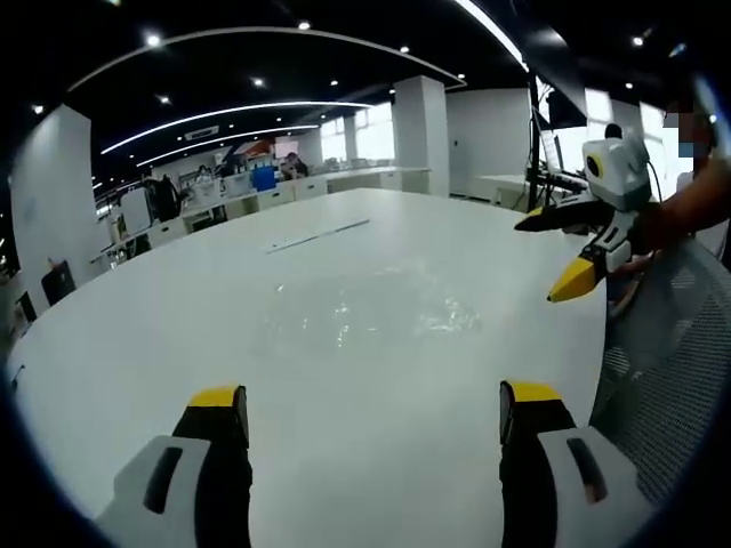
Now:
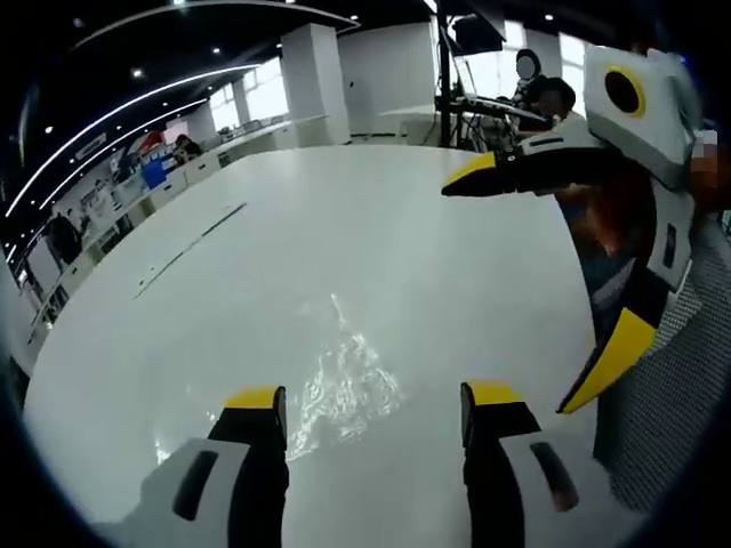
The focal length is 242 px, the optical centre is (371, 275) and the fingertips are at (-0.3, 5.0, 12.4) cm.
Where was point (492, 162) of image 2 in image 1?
[540, 212]
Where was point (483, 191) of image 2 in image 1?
[536, 229]
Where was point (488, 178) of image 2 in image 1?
[538, 222]
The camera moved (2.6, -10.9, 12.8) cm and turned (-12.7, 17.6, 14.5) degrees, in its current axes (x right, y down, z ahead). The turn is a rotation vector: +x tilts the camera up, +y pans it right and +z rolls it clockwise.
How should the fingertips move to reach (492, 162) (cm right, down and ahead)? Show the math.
In image 1: (540, 212)
Lens distortion: too large to triangulate
Estimated depth ≈ 14.3 cm
Right of the camera ≈ 8.6 cm
Down from the camera ≈ -8.0 cm
From the fingertips = (right, down, depth) - fingertips = (8.6, -8.0, 14.3) - (-0.3, 5.0, 12.4) = (8.9, -13.0, 1.9) cm
Between the fingers? no
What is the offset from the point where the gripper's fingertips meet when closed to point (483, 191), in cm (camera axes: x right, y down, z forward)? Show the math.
In image 1: (536, 229)
Lens distortion: too large to triangulate
Estimated depth ≈ 15.6 cm
Right of the camera ≈ 8.2 cm
Down from the camera ≈ -6.2 cm
From the fingertips = (right, down, depth) - fingertips = (8.2, -6.2, 15.6) - (-0.3, 5.0, 12.4) = (8.5, -11.2, 3.2) cm
Between the fingers? no
